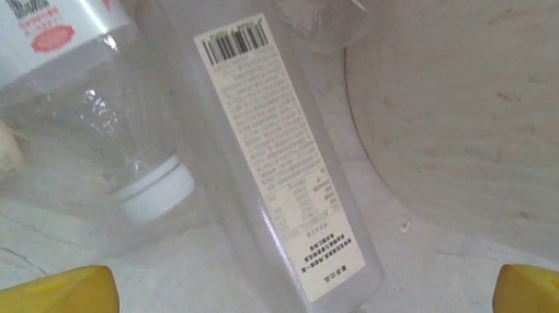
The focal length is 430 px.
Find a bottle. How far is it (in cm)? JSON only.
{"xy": [280, 188], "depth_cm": 18.8}
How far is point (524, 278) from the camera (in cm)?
8.2
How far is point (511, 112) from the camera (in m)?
0.157
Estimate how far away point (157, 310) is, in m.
0.213
